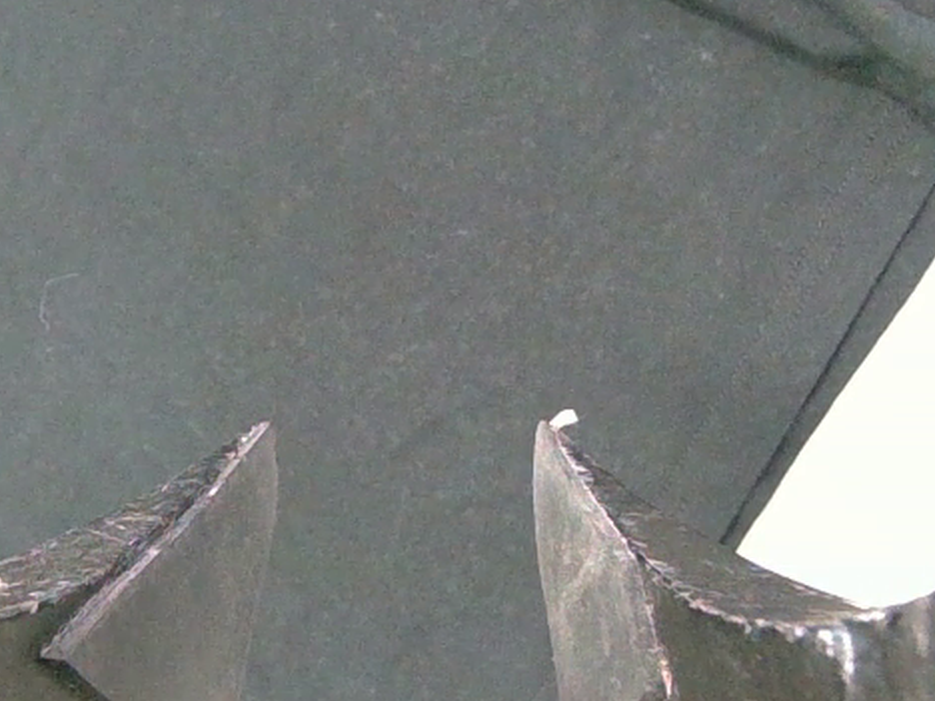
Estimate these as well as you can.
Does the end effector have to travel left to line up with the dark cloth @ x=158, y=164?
Yep
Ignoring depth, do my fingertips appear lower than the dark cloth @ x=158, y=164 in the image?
Yep.
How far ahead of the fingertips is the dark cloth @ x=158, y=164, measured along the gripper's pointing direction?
Something like 6.7 in.
